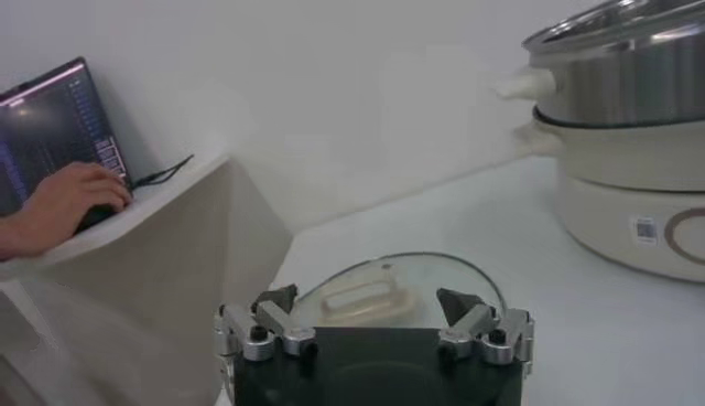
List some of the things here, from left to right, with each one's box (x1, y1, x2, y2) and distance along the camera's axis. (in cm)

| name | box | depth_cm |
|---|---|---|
| black laptop | [0, 57, 131, 229] | 65.6 |
| glass pot lid | [291, 253, 506, 328] | 37.5 |
| white electric steamer pot | [496, 0, 705, 281] | 26.3 |

